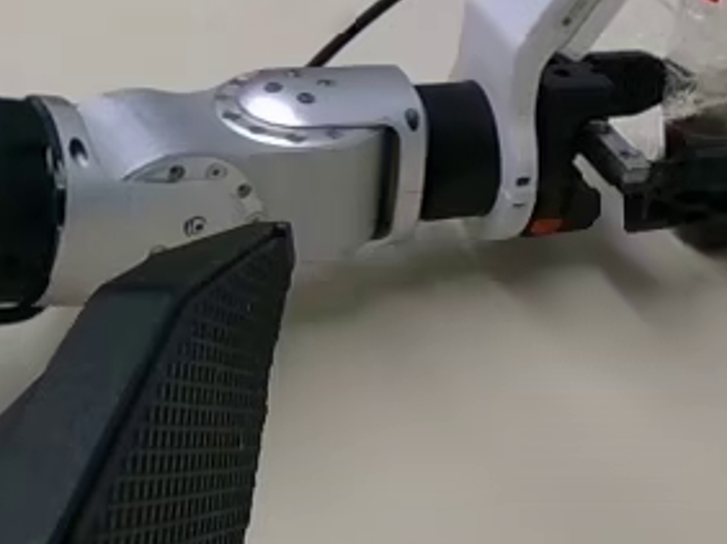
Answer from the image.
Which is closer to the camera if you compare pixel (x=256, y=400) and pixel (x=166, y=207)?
Pixel (x=256, y=400)
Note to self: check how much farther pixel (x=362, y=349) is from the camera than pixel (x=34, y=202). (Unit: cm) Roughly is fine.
Approx. 7 centimetres
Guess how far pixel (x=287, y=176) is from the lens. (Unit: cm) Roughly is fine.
Approx. 30 centimetres
